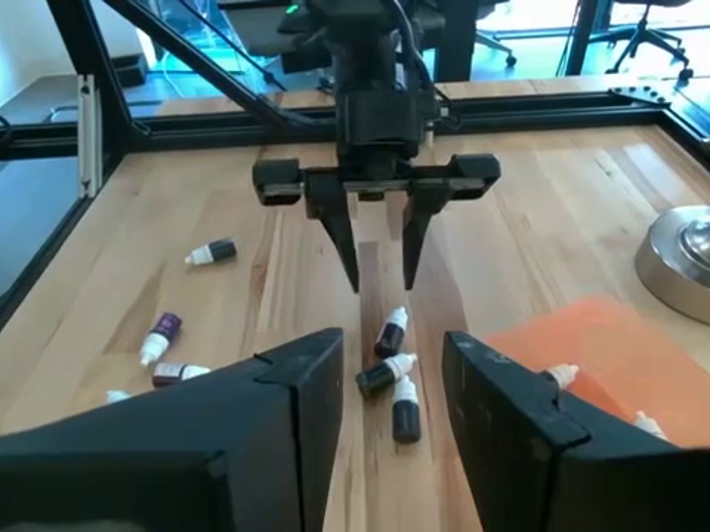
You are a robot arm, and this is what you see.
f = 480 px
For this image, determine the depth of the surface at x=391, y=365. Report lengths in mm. Roughly 344 mm.
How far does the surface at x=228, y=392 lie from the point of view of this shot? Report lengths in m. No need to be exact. Its depth is about 0.07 m.
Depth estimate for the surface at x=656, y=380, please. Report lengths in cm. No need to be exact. I'd estimate 34 cm.
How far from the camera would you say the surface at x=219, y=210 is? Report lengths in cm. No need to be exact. Depth: 53 cm.
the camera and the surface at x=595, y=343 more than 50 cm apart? Nope.
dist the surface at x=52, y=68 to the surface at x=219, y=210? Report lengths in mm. 3677 mm
